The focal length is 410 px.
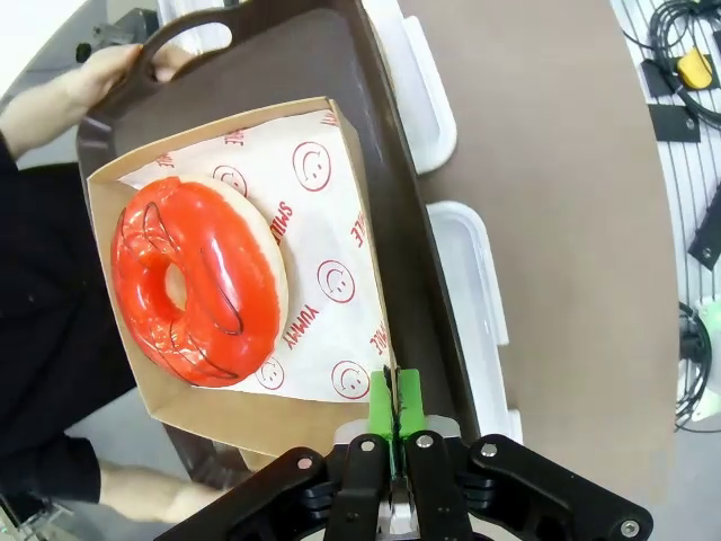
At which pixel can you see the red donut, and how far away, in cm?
(197, 283), 13.1 cm

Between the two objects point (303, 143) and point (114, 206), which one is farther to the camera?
point (114, 206)

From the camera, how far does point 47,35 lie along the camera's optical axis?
56.7 cm

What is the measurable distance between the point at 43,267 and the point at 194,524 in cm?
55.3

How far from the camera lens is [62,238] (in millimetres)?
480

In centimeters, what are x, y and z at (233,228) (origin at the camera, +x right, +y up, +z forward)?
(-4.1, 1.6, 13.0)

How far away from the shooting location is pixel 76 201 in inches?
19.92

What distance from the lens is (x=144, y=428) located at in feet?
6.79

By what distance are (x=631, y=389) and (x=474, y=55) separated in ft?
1.57

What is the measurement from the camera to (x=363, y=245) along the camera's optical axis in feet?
0.47

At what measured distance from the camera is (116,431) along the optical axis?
216.9 cm

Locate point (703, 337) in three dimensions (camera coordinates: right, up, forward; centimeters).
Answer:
(57.6, -10.4, 50.3)

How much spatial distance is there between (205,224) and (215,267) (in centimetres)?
1.5

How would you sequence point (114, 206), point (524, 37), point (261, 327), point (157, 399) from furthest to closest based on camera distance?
point (524, 37) > point (157, 399) > point (114, 206) > point (261, 327)

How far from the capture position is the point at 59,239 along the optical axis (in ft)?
1.56

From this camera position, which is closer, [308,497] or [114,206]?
[308,497]

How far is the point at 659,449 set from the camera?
46.0 centimetres

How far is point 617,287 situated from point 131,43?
1489mm
